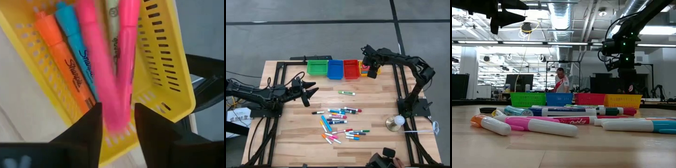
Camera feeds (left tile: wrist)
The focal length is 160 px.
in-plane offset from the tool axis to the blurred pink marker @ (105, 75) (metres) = left by 0.009 and up by 0.012
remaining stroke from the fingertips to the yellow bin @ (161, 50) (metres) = 0.053
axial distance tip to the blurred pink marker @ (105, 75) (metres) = 0.035
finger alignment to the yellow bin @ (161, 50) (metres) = right by 0.043 and up by 0.030
